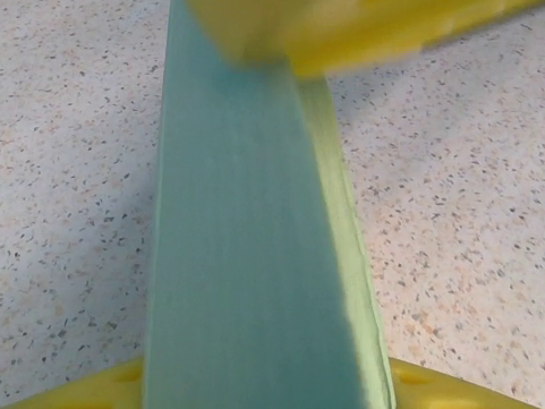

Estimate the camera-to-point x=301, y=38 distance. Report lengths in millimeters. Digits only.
93

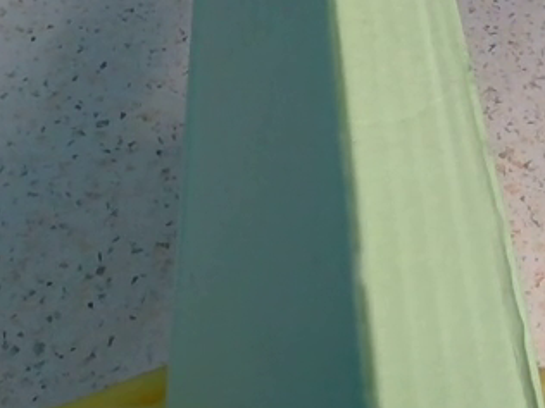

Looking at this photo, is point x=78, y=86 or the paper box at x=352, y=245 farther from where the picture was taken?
point x=78, y=86

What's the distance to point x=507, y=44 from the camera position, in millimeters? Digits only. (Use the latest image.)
271

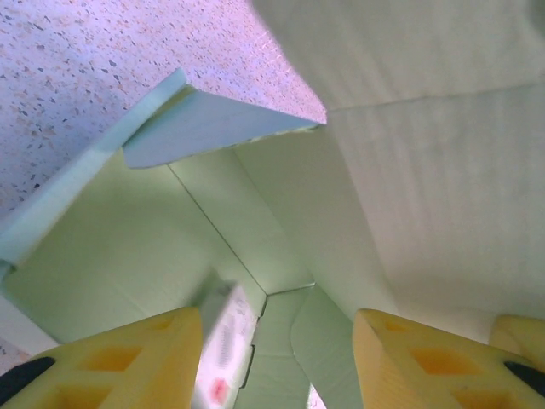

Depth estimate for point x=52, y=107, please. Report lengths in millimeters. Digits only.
153

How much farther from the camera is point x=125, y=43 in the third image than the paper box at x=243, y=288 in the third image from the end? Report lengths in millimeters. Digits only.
132

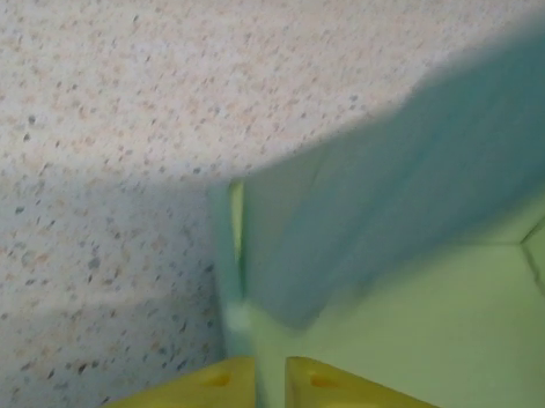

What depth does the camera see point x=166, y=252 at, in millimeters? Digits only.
176

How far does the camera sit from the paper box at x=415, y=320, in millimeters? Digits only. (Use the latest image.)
169

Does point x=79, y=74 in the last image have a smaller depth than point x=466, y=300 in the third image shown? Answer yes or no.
no

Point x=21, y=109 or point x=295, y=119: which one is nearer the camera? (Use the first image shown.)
point x=295, y=119

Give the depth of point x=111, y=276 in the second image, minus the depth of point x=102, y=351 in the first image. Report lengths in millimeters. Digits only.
50

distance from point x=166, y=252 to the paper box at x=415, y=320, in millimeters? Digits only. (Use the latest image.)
99

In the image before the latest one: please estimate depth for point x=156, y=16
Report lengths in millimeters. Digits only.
241

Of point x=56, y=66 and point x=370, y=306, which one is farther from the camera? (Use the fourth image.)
point x=56, y=66

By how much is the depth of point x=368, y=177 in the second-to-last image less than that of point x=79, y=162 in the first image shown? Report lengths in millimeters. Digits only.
175

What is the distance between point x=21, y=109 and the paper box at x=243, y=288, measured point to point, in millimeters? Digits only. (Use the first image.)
254

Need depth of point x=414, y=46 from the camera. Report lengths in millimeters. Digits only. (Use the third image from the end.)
90

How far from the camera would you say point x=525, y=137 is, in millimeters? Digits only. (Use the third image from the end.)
248

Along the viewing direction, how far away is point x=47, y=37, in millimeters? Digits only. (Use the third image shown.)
164

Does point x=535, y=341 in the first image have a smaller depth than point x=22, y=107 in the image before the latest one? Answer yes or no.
no

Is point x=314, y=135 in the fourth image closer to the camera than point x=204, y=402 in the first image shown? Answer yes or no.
no

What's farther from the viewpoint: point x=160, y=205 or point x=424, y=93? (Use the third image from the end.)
point x=160, y=205

